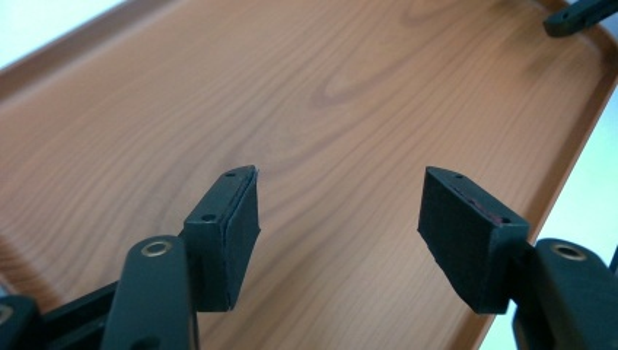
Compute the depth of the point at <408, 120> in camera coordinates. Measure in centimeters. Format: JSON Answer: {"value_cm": 20.0}
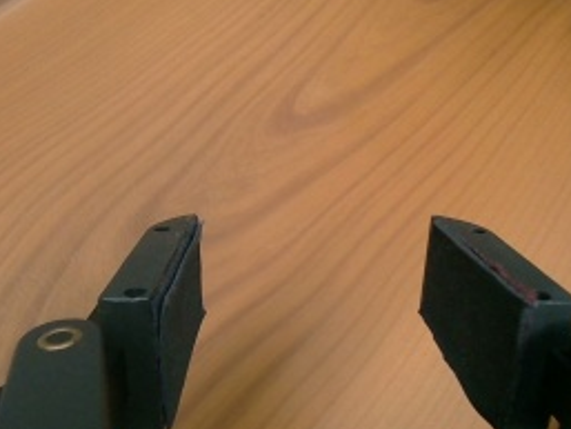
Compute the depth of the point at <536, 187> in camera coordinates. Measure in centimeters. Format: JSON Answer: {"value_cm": 19.8}
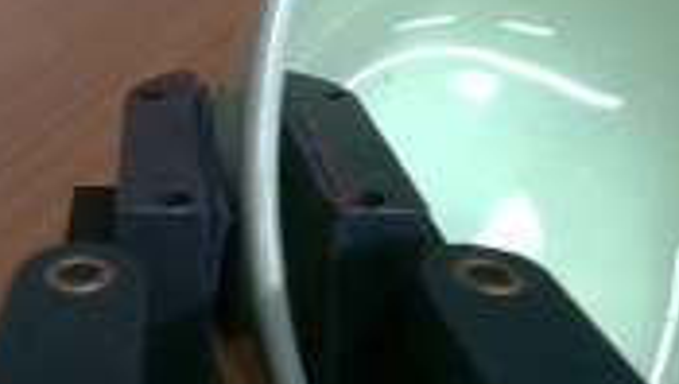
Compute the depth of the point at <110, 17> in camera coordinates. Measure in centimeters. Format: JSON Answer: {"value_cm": 13.2}
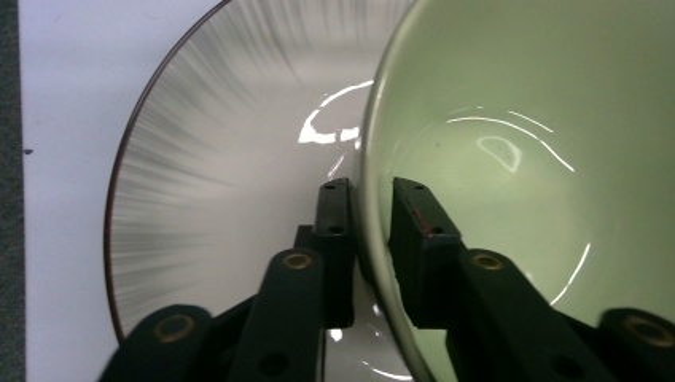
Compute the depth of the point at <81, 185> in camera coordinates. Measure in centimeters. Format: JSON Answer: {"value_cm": 11.8}
